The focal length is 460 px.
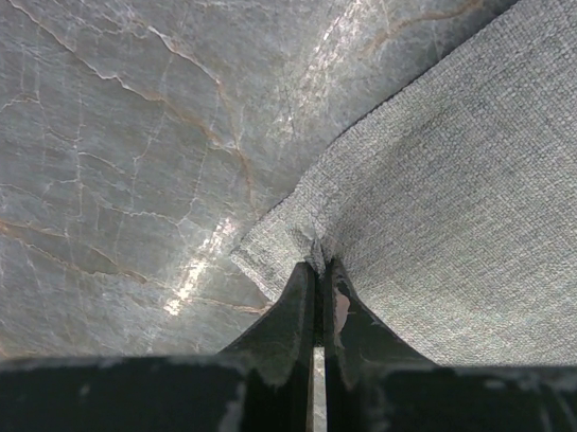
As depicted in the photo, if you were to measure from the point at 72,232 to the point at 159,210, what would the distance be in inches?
1.86

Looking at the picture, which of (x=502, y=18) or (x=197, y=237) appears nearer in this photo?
(x=502, y=18)

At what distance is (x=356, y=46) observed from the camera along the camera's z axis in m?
0.12

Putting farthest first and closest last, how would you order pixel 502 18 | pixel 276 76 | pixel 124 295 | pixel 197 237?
pixel 124 295, pixel 197 237, pixel 276 76, pixel 502 18

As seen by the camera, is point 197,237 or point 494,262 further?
point 197,237

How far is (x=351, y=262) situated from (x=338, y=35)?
2.82 inches

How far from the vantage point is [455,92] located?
11.3cm

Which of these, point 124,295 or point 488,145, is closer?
point 488,145

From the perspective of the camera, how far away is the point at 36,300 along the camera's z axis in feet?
0.74

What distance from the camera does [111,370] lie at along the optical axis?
3.4cm

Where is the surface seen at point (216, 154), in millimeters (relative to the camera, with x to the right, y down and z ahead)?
(-22, -20, 148)

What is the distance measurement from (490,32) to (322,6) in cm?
4.1

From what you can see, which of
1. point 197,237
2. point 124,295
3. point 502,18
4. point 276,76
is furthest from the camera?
point 124,295

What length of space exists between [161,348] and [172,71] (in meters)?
0.13

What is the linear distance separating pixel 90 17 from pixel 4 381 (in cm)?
13.0

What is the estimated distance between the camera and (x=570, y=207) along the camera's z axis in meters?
0.12

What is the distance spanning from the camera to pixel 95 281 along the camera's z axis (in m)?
0.20

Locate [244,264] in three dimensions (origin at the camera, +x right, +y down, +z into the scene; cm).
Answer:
(-1.6, 1.8, 16.9)

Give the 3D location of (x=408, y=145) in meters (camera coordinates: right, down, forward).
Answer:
(0.033, -0.019, 0.124)

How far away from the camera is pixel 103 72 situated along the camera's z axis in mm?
146

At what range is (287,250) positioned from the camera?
0.520 feet

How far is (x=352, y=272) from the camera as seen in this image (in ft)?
0.51

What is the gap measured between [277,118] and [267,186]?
0.02m
